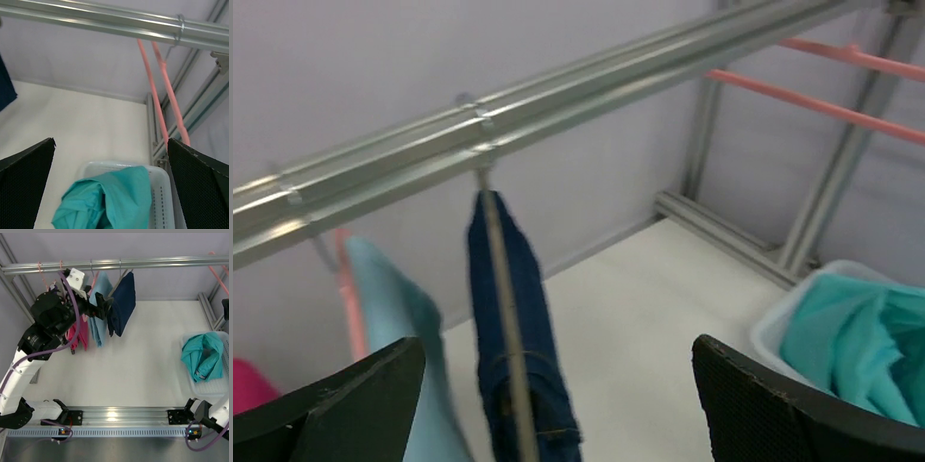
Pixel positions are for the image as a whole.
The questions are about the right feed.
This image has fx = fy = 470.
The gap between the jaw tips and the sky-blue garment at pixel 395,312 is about 25 centimetres.
